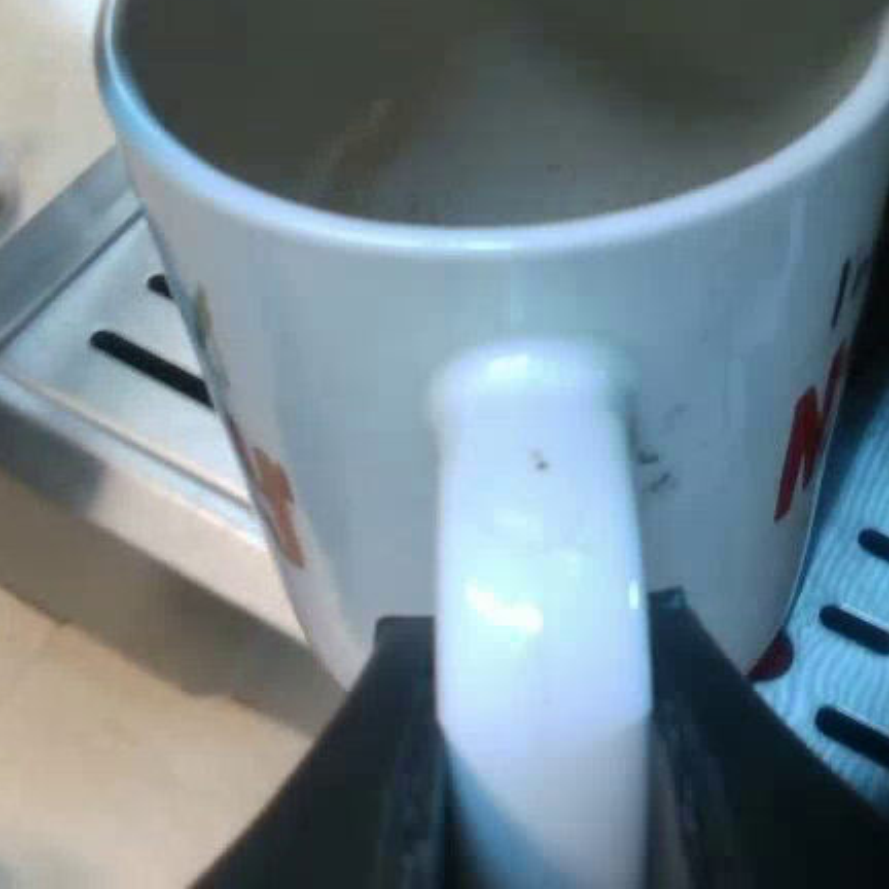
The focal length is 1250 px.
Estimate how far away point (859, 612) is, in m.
0.194
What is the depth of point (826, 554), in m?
0.199
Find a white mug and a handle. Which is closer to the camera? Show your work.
White mug: at (517, 180), depth ≈ 18.4 cm
Handle: at (544, 673), depth ≈ 9.0 cm
Compare the depths: 9.0 < 18.4
Closer to the camera: handle
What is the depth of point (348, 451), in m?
0.129
